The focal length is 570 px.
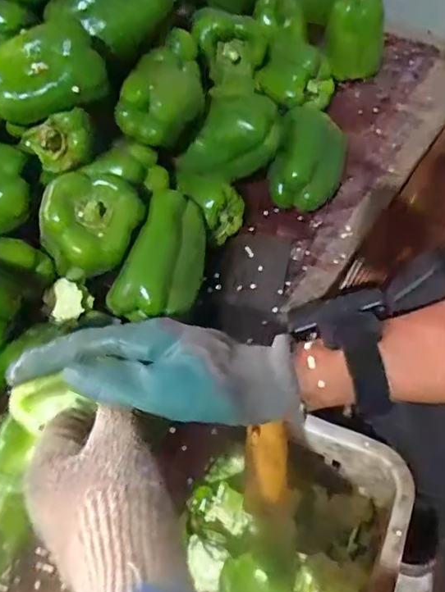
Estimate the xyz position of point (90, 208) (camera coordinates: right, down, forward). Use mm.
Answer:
(-103, -69, 446)

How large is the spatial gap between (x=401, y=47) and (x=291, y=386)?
1.824ft

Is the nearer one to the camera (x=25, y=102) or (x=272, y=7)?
(x=25, y=102)

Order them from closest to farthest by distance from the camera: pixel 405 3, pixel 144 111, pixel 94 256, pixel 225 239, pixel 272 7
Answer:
1. pixel 94 256
2. pixel 144 111
3. pixel 225 239
4. pixel 272 7
5. pixel 405 3

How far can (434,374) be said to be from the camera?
32.8cm

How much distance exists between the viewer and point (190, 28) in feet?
1.827

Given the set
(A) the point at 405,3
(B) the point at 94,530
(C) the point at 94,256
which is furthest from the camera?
(A) the point at 405,3

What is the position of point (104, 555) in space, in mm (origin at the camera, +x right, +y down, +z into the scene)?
(-52, 116, 260)

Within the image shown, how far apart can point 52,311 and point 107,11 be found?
269 mm

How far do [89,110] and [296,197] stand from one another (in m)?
0.217

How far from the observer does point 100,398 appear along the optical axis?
12.83 inches

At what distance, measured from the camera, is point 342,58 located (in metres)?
0.665

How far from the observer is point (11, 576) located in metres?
0.402

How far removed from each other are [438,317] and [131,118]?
306 millimetres

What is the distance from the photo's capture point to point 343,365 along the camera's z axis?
0.331 metres

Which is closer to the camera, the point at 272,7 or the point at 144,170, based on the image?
the point at 144,170

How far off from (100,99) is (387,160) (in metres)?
0.325

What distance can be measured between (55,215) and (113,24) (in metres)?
0.193

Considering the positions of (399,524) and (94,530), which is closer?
(94,530)

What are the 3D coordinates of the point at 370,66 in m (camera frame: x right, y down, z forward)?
(0.182, -0.283, 0.677)

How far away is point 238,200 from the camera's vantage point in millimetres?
543

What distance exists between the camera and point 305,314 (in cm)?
51.2

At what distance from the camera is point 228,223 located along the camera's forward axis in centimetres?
53.5
